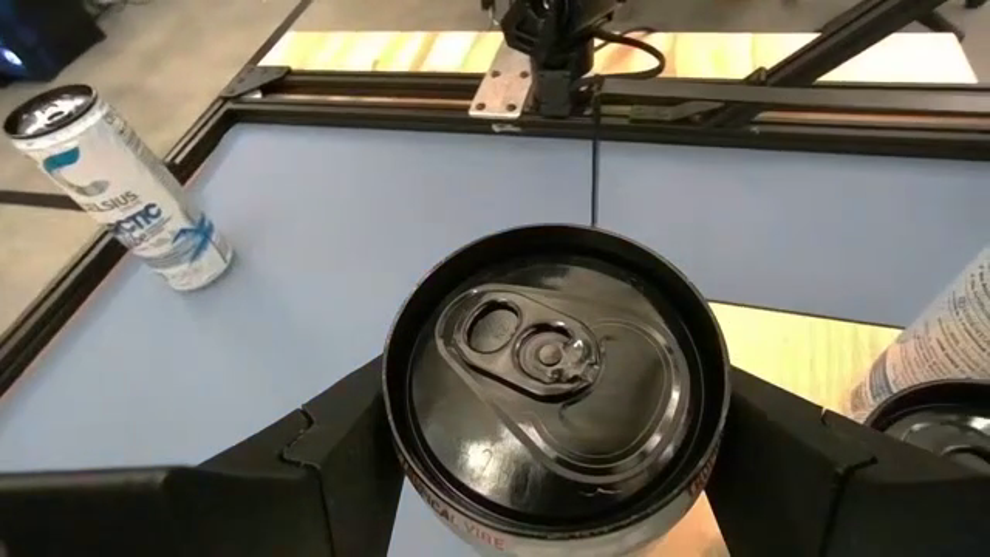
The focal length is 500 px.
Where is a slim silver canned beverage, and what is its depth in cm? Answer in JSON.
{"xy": [67, 129], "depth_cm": 29.6}
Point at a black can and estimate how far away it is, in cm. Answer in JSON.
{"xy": [554, 376], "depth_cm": 8.5}
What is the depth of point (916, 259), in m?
0.346
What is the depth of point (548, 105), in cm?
45.2
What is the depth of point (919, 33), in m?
0.489
